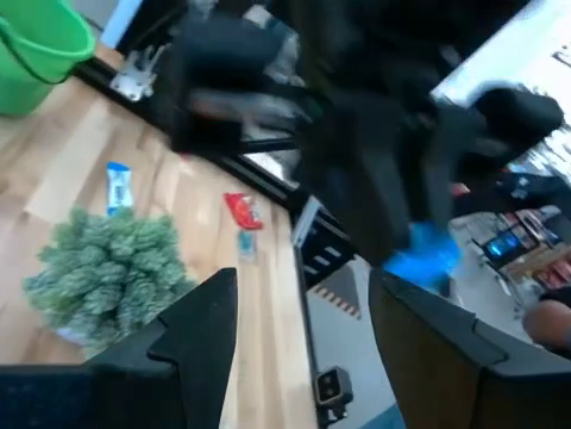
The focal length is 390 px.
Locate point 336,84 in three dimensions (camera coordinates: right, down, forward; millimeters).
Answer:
(21, -55, 164)

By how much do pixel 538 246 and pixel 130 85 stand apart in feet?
20.459

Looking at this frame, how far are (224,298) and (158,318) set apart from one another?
0.016 metres

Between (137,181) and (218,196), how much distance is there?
0.556 feet

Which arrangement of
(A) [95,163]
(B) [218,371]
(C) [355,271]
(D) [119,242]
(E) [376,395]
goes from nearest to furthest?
(B) [218,371]
(D) [119,242]
(A) [95,163]
(E) [376,395]
(C) [355,271]

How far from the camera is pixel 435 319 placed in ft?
0.249

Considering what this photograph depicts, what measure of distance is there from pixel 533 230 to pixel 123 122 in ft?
20.742

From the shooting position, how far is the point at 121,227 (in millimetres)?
347

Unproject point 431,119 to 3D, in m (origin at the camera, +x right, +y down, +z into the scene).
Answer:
(0.064, -0.041, 0.171)

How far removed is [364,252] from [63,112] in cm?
57.6

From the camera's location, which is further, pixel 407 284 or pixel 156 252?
pixel 156 252

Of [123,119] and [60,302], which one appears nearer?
[60,302]

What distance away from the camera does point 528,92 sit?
193 mm

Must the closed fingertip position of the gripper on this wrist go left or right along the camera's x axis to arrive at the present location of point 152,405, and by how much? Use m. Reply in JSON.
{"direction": "left", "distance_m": 0.022}

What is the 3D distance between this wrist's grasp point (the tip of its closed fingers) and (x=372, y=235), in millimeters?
56

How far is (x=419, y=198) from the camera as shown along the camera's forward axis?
6.38 inches

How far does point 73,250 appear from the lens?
32.1 centimetres

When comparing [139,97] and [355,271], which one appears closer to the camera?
[139,97]

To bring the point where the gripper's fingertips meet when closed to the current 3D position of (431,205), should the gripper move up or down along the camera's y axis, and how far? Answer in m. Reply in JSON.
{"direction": "up", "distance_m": 0.024}

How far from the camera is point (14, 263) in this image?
15.03 inches

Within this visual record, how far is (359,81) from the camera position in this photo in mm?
165

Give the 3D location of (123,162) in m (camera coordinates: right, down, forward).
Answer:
(-0.256, -0.081, 0.596)

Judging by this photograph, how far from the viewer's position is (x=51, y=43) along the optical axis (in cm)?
51.5

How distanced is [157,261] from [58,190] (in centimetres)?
23.7

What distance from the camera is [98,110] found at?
0.633 m

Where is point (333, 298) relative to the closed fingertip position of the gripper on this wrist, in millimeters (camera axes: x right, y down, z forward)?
(311, 535, 2453)

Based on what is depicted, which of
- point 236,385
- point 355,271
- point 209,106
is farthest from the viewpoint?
point 355,271
